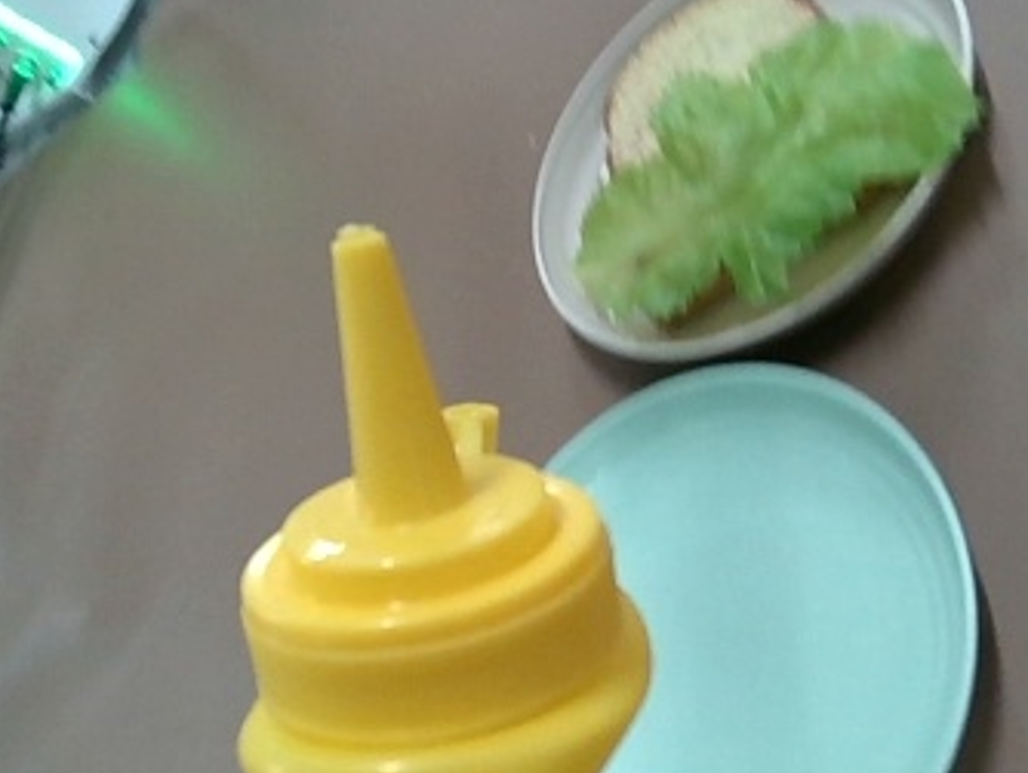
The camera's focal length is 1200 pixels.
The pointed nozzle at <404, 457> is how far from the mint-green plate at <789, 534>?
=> 0.305 m
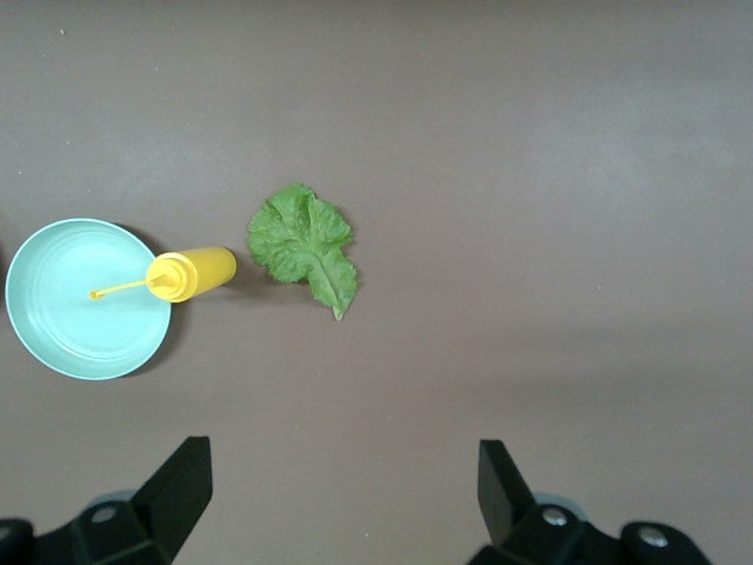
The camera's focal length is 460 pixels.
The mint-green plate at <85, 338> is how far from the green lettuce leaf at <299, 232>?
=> 0.305 m
